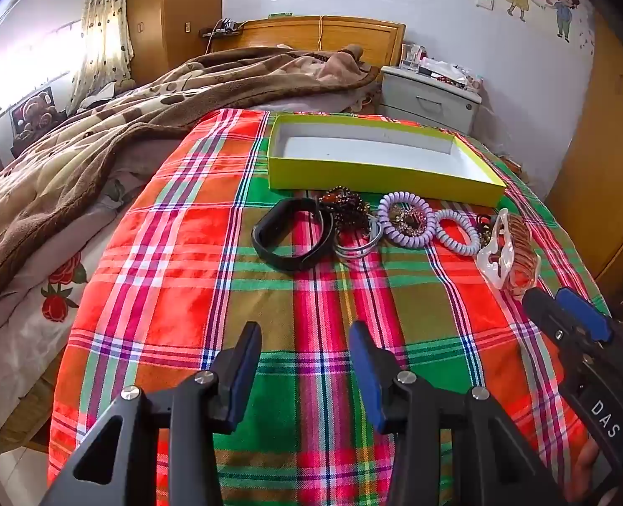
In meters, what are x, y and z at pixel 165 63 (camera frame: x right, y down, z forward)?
(-1.035, -1.387, 1.245)

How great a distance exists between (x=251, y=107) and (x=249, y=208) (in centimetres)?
44.0

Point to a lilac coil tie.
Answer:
[408,225]

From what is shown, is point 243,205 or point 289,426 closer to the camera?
point 289,426

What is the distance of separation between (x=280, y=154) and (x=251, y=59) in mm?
1214

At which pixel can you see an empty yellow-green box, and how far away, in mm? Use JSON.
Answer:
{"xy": [374, 175], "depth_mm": 232}

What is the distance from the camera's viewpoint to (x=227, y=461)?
0.088 m

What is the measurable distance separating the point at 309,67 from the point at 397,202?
3.392 ft

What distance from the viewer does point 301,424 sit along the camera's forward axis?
0.105 meters

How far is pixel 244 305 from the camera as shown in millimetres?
152

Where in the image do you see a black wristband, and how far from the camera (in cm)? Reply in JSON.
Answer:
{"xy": [291, 235], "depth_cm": 19.5}

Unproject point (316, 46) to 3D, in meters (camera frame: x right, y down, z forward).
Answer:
(0.041, -1.199, 1.132)

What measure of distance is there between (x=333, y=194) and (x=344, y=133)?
0.604 feet

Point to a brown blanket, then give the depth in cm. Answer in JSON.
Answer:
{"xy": [99, 141], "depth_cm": 42.6}

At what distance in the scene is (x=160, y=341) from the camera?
0.417 feet

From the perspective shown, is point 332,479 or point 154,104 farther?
point 154,104

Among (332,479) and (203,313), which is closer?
(332,479)

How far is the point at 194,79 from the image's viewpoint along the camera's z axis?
806 mm

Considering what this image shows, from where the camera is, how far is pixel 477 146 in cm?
41.3

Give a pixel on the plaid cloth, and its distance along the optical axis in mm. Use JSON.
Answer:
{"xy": [182, 292], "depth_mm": 153}

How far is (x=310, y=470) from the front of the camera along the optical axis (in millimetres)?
89

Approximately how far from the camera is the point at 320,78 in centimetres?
84.4
